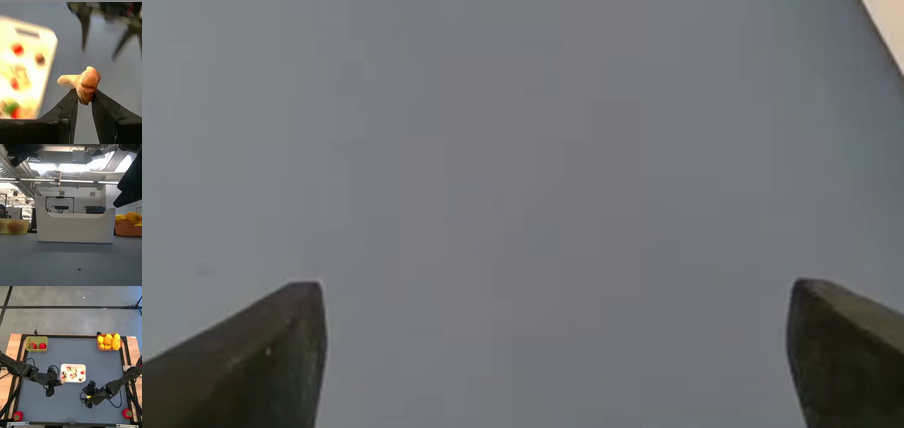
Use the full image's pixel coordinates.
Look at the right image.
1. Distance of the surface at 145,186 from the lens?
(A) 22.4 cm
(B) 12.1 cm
(A) 22.4 cm
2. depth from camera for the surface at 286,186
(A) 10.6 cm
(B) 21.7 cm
(B) 21.7 cm
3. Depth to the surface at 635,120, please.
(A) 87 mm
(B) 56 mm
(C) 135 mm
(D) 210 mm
(D) 210 mm
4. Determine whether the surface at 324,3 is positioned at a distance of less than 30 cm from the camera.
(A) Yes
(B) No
(A) Yes
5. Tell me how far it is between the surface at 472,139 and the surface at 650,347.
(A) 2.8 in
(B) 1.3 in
(A) 2.8 in
